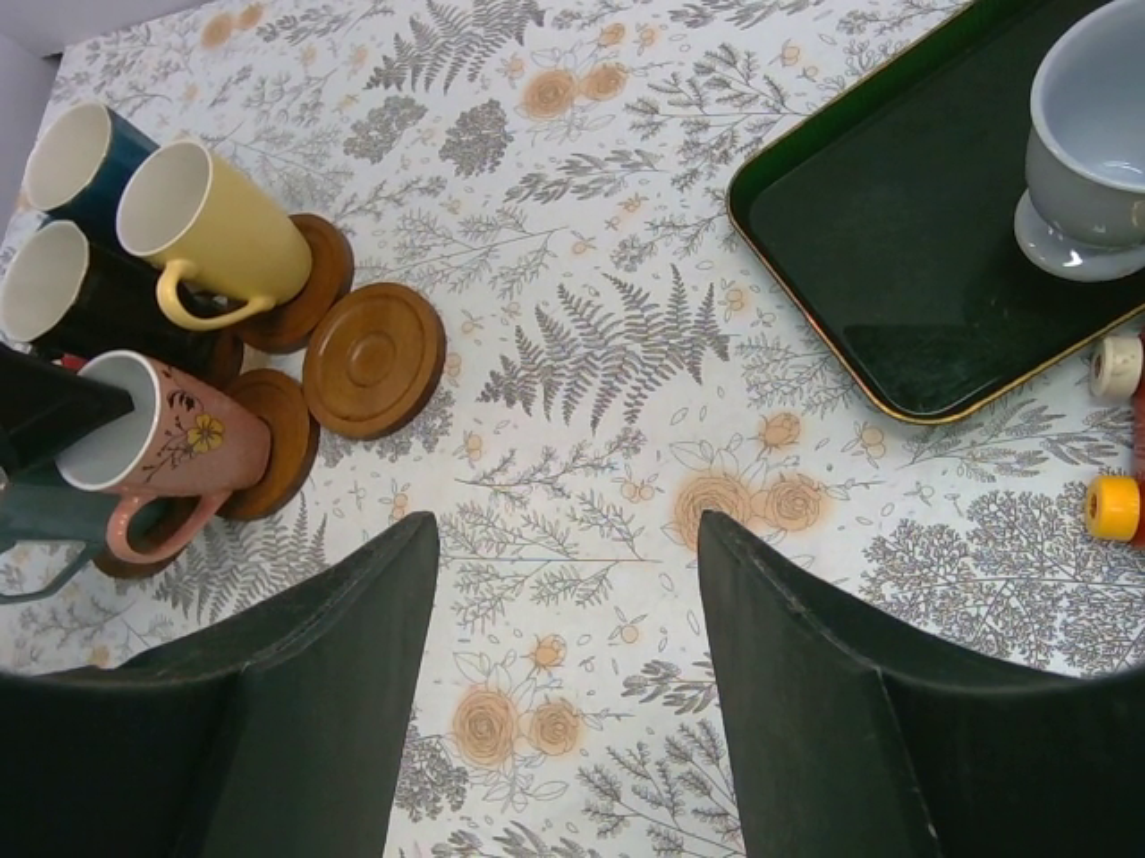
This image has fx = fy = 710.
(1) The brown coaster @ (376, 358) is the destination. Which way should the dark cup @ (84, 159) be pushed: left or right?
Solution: right
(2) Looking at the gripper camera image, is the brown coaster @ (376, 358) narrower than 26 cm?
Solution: yes
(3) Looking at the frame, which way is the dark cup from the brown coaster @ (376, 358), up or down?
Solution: up
